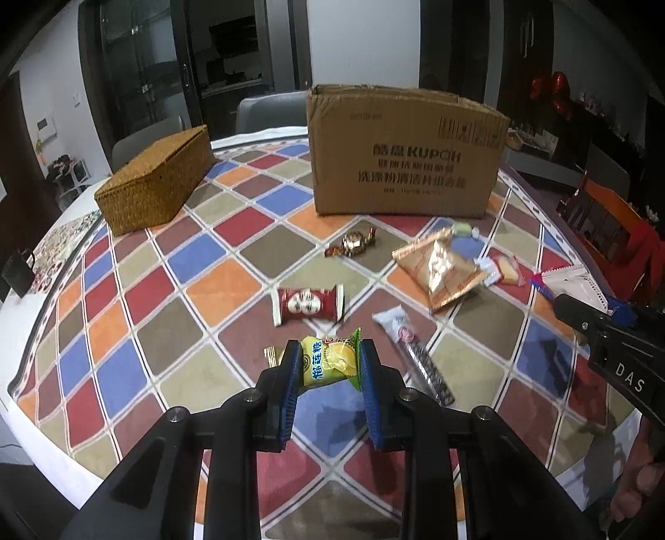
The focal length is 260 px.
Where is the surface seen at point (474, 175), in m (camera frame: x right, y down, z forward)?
(0.171, -0.126, 0.248)

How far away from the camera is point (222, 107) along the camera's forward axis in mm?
2523

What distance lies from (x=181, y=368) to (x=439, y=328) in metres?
0.225

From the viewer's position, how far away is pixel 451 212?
11.60 inches

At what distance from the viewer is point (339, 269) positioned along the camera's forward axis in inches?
9.89

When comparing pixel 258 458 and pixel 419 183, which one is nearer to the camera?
pixel 258 458

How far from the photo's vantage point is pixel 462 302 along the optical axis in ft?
0.713

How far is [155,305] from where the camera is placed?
23.2 cm

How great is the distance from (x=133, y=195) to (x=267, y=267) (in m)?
0.264

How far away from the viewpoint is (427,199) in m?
0.281

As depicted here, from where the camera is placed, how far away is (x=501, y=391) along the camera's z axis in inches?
6.19

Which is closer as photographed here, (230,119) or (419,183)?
(419,183)

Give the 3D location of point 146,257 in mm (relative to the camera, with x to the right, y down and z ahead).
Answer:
(-254, -34, 287)

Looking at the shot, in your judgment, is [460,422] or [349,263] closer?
[460,422]

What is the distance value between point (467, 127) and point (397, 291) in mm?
192

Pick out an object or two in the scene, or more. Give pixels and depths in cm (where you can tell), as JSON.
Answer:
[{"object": "small dark bag", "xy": [18, 270]}, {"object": "gold-wrapped sweet", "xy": [353, 243], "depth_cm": 25.3}, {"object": "yellow-green candy packet", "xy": [328, 362], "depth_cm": 10.4}, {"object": "cardboard box", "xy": [405, 153], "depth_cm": 23.8}, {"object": "red packet", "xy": [308, 305], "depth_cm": 20.4}, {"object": "lidded woven basket", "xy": [156, 180], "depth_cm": 29.0}]

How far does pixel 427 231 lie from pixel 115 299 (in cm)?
39.9

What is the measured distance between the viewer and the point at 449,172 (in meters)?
0.249
